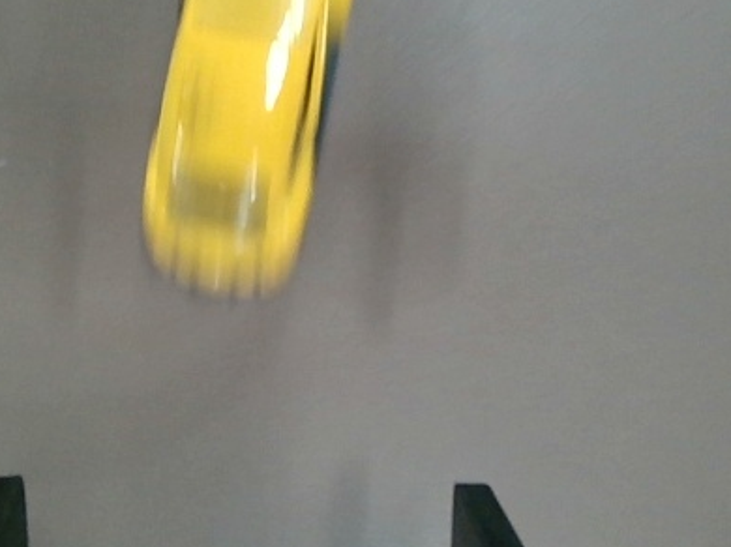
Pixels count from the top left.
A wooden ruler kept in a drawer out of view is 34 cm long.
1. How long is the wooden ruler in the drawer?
34 cm
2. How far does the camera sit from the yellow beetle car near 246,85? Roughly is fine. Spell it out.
Sixteen centimetres.
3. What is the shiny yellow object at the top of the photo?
A toy car
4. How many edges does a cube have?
Twelve edges
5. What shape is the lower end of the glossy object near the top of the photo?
Its lower end is rounded.
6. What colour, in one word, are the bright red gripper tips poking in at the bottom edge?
Black
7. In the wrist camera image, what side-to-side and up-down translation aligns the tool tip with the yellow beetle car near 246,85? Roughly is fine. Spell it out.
Zero centimetres to the right and nine centimetres up.
